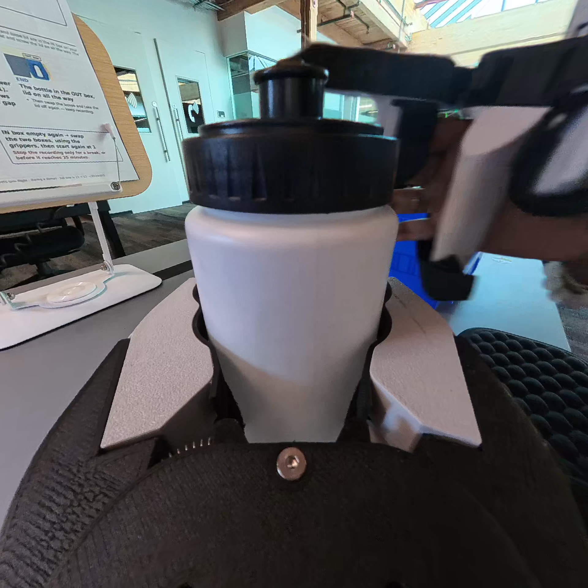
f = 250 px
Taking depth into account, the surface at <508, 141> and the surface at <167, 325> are 13cm apart.
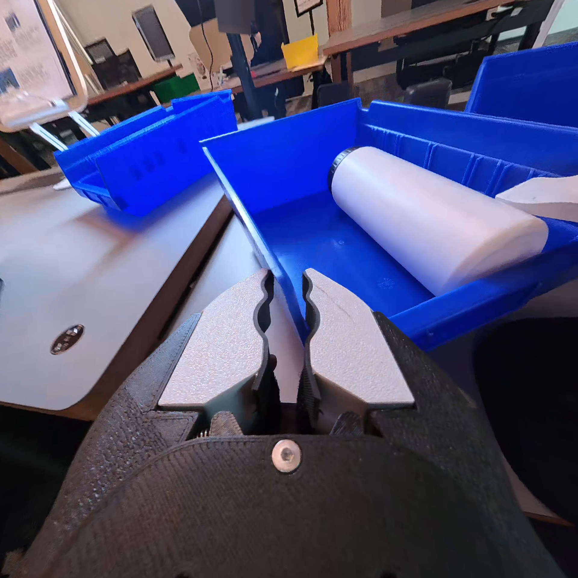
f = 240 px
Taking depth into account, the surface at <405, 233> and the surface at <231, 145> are 22cm apart.
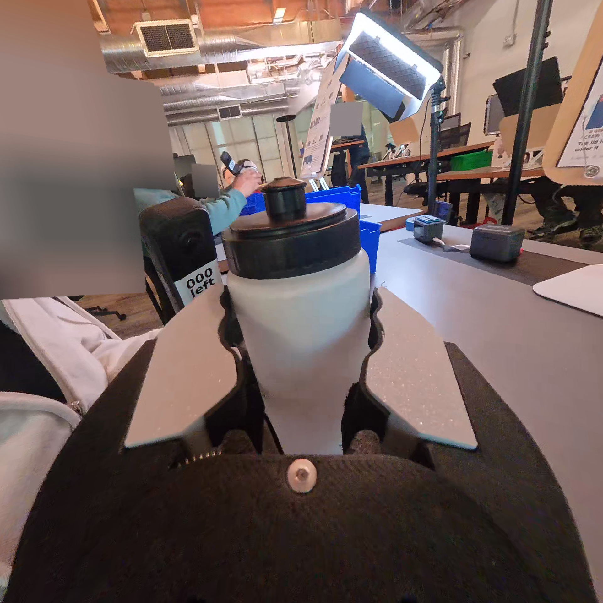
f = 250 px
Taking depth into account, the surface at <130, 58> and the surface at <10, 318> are 505cm apart.
